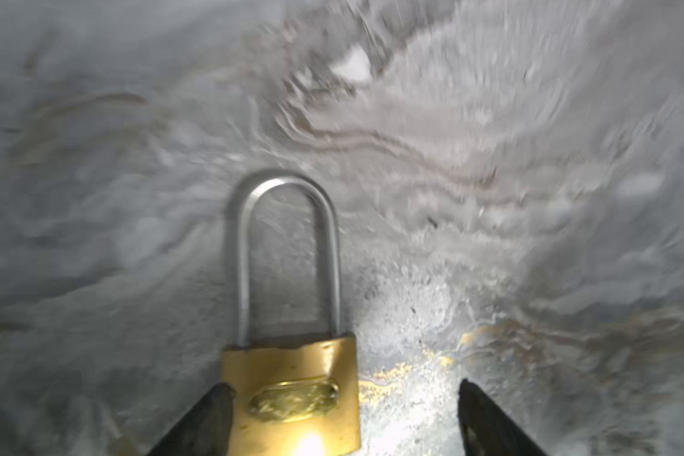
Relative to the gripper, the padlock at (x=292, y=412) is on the left.
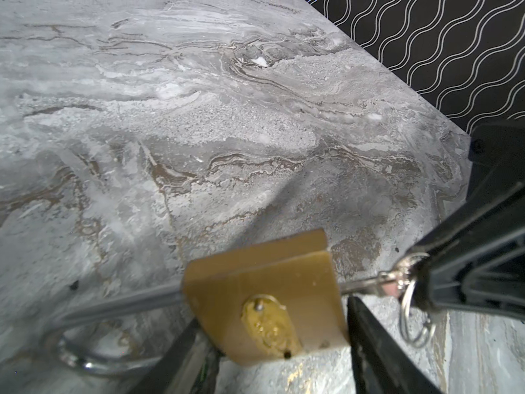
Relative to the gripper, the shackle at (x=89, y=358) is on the left.
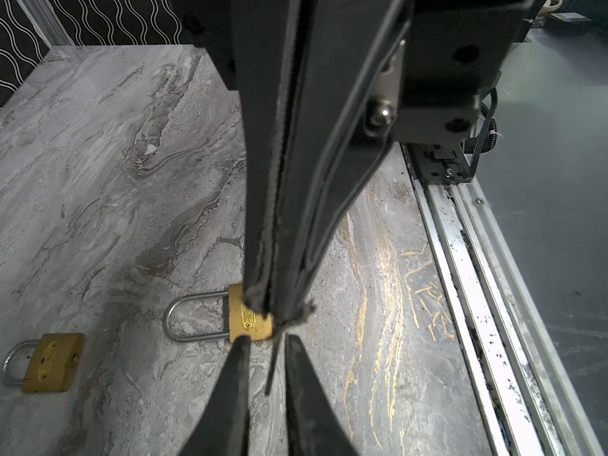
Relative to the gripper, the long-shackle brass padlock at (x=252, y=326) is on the left.
